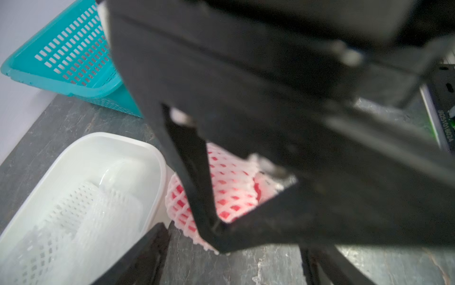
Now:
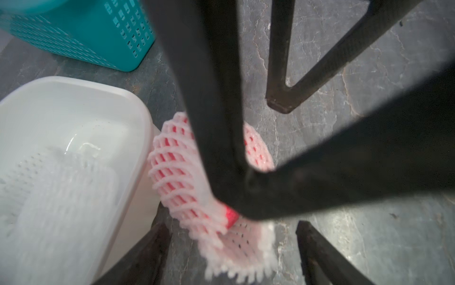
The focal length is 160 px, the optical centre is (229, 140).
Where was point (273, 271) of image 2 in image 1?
[253, 282]
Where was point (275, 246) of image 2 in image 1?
[256, 262]
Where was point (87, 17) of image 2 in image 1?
[124, 90]
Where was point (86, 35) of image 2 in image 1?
[122, 101]
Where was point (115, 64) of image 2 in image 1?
[139, 115]
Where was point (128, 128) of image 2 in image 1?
[147, 165]
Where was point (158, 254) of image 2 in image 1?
on the gripper
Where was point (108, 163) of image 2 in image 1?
[131, 192]
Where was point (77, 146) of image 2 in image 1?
[108, 178]
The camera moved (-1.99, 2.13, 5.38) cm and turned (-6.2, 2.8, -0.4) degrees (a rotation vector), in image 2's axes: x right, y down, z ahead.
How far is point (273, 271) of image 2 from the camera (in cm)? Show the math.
In image 1: (253, 282)
Lens distortion: small, but non-square pixels can throw off triangulation
Depth by eye ≈ 13.1 cm
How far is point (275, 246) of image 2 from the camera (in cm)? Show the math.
In image 1: (256, 262)
Lens distortion: small, but non-square pixels can throw off triangulation
Depth by eye ≈ 13.7 cm
